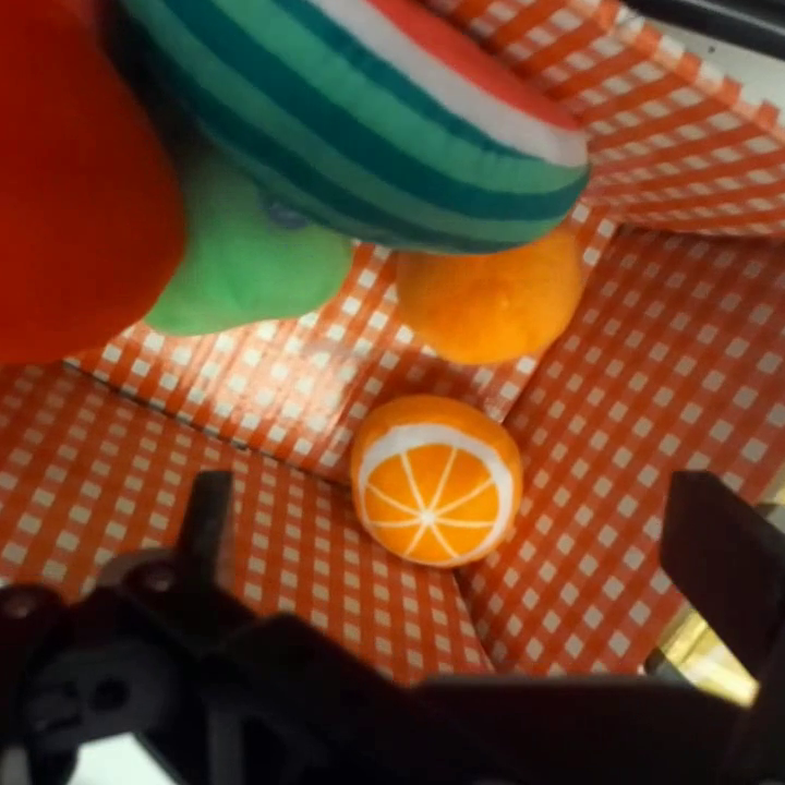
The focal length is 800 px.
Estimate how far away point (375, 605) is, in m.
0.252
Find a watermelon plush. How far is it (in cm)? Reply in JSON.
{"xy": [354, 130], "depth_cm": 16.9}
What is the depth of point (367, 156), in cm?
17.3
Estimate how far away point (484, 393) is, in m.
0.286
